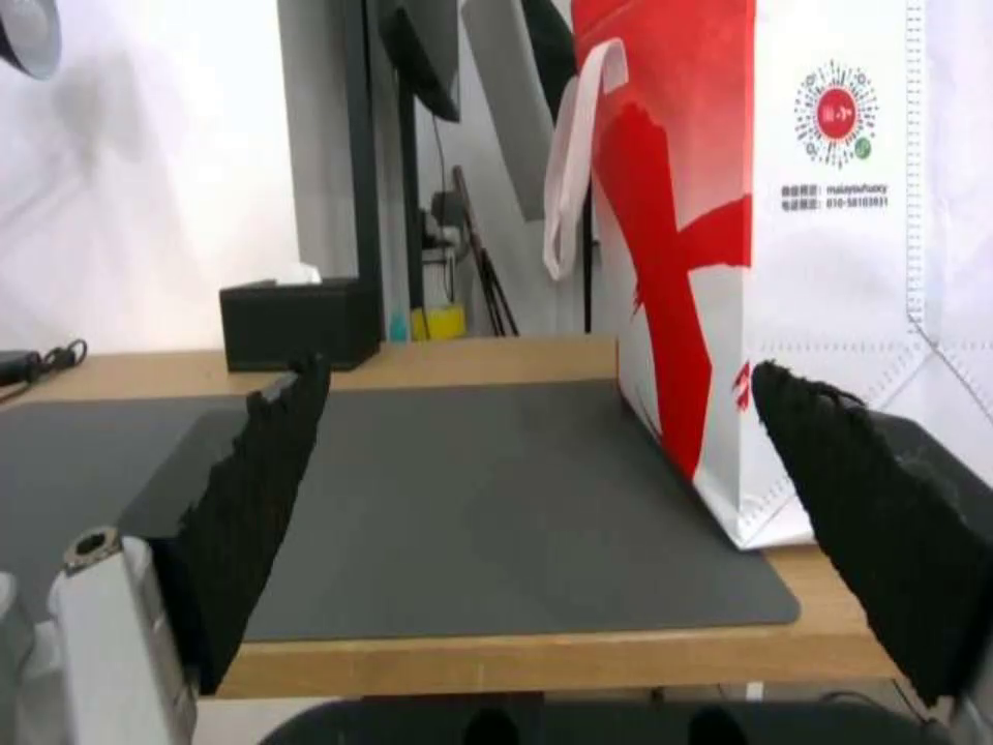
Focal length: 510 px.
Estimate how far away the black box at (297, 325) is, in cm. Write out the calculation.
Actual size ~ 22.0 cm
Edge pixels: (223, 328), (378, 323)
Size in the image = sqrt((378 - 223)**2 + (328 - 323)**2) = 155 px
Depth = focal length * actual size / size in the image = 510 * 22.0 / 155 = 72.4 cm
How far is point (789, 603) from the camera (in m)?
0.27
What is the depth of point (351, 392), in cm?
62.7
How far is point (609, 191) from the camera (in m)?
0.38
